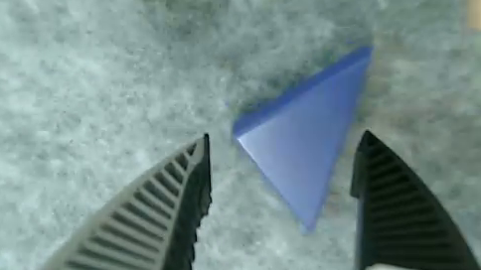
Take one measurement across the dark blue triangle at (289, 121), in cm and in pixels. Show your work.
Real size ≈ 2.8 cm
Opposite edges: (254, 109), (344, 140)
Size in pixels = √((344 - 254)² + (140 - 109)²) = 95 px
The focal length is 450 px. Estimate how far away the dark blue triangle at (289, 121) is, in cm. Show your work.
Depth = focal length · real size / size in pixels = 450 · 2.8 / 95 = 13.3 cm
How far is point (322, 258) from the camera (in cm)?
16.2
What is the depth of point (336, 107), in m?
0.13
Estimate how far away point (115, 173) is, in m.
0.15
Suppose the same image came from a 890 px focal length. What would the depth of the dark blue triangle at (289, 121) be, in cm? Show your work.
Depth = focal length · real size / size in pixels = 890 · 2.8 / 95 = 26.2 cm
